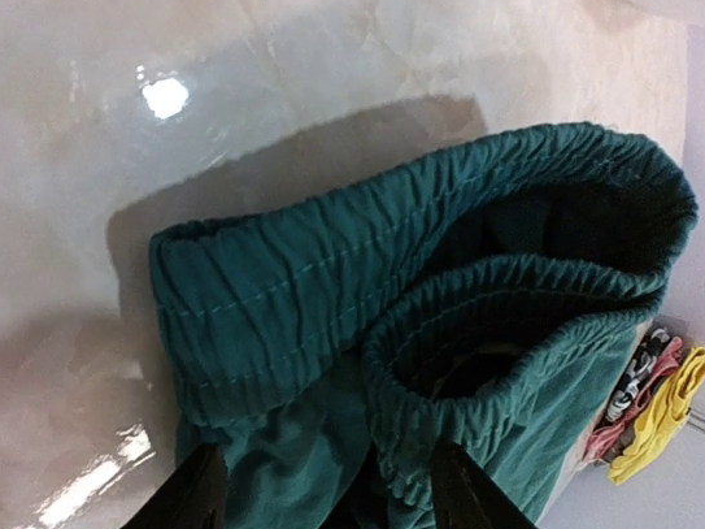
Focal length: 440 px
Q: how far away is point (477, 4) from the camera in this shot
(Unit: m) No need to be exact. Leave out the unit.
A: 0.13
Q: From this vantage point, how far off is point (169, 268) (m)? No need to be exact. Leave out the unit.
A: 0.08
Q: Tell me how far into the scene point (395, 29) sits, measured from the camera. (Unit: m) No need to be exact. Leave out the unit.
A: 0.12
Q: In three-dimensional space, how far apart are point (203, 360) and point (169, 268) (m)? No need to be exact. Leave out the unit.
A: 0.02
